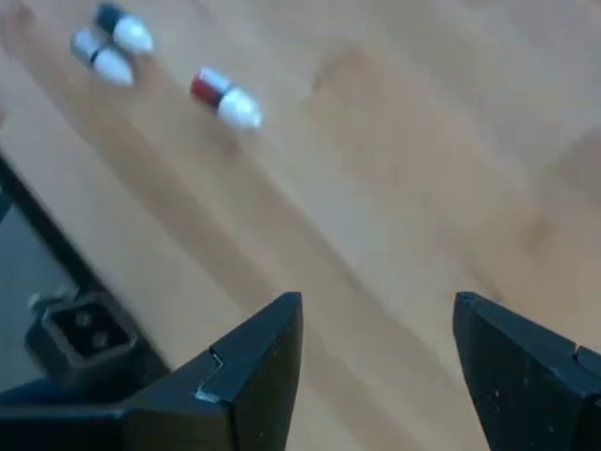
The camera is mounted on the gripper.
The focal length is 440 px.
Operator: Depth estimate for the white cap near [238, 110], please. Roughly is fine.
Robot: The camera's distance to the white cap near [238, 110] comes out to 0.25 meters.
